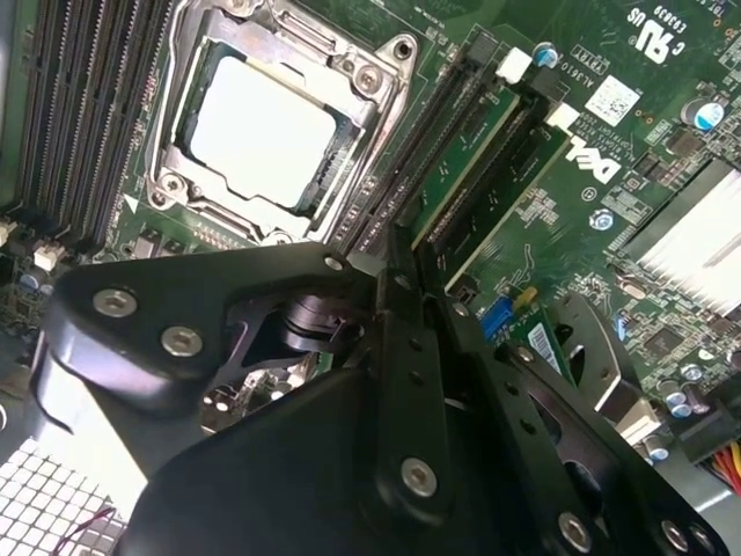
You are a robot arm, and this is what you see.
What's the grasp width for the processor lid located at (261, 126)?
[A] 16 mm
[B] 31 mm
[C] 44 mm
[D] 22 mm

C

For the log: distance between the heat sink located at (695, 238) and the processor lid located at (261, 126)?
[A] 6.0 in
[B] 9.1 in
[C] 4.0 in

A

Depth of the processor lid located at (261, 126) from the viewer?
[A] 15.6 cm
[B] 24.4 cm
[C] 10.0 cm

A

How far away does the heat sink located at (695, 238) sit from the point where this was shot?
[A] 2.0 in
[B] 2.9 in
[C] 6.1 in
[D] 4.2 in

C

